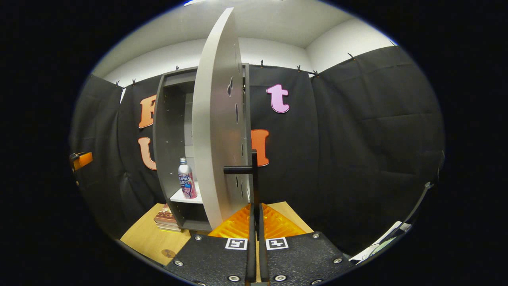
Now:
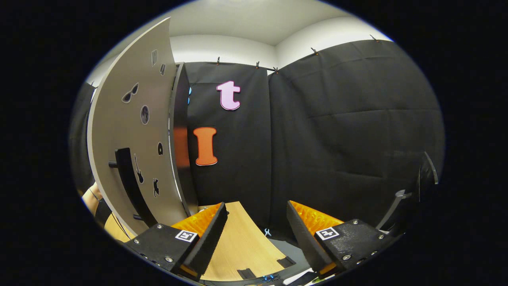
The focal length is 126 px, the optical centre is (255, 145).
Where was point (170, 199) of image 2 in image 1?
[243, 200]
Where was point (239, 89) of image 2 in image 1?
[286, 92]
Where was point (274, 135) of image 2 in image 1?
[321, 137]
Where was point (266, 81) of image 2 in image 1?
[310, 84]
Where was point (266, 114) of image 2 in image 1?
[313, 117]
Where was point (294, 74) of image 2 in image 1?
[336, 78]
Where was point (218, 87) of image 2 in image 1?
[268, 90]
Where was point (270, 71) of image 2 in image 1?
[310, 75]
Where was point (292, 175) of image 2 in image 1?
[339, 176]
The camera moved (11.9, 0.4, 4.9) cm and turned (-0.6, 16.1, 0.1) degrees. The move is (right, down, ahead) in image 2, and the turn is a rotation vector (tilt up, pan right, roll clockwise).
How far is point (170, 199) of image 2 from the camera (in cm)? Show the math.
Match in image 1: (243, 200)
Lens distortion: too large to triangulate
Depth by eye ≈ 28.1 cm
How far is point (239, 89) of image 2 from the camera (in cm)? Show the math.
Match in image 1: (286, 92)
Lens distortion: too large to triangulate
Depth by eye ≈ 93.8 cm
